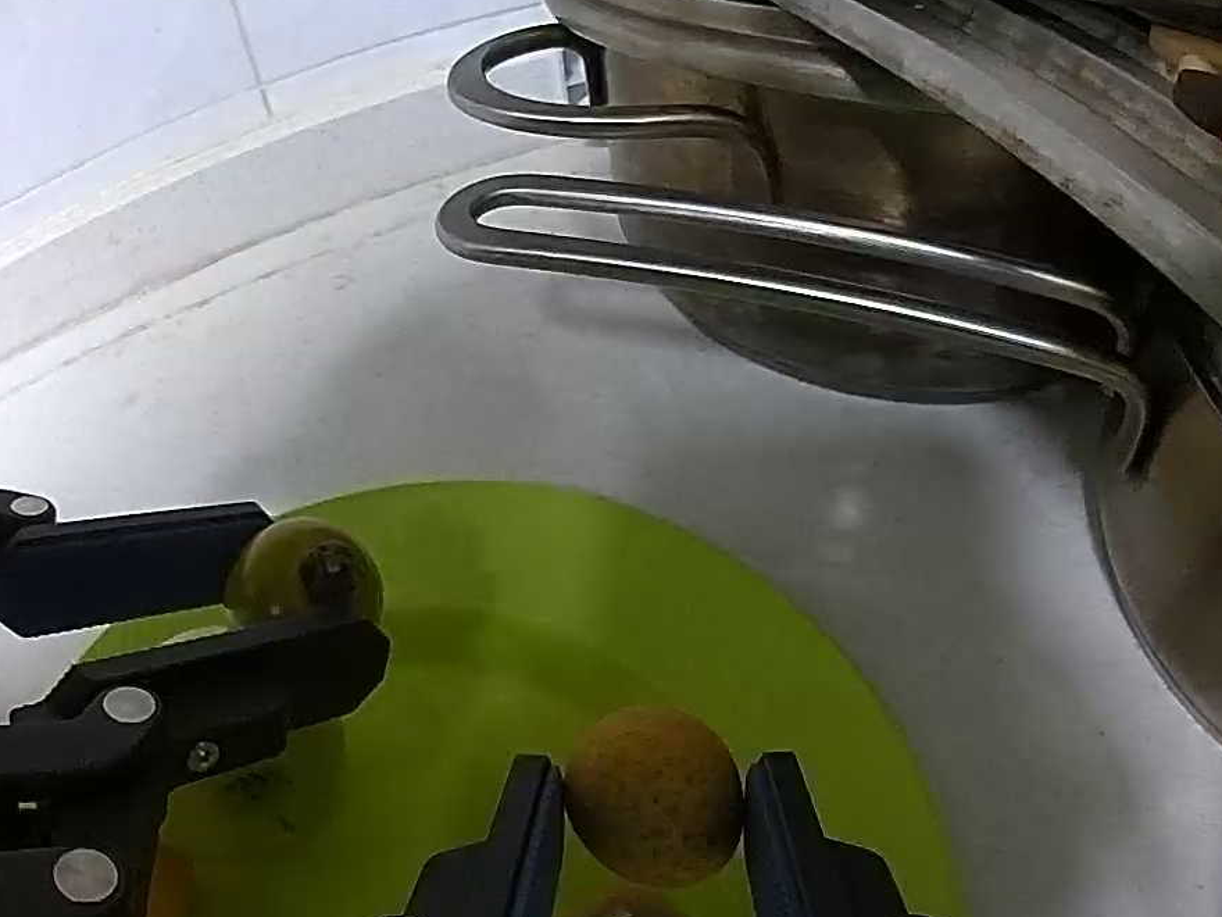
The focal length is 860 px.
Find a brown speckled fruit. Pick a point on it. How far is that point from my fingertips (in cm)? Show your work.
Where the fingertips would meet: pixel (660, 783), depth ≈ 12.9 cm
Brown speckled fruit: pixel (651, 785), depth ≈ 11.6 cm
Ahead = object depth - fingertip depth = 11.6 - 12.9 = -1.3 cm
Right of the fingertips ≈ -0.1 cm
Down from the fingertips ≈ -0.4 cm
Straight-line distance = √(ahead² + right² + down²) = √((-1.3)² + (-0.1)² + (-0.4)²) = 1.4 cm
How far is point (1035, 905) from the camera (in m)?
0.157
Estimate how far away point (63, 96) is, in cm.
24.6
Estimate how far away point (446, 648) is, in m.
0.193
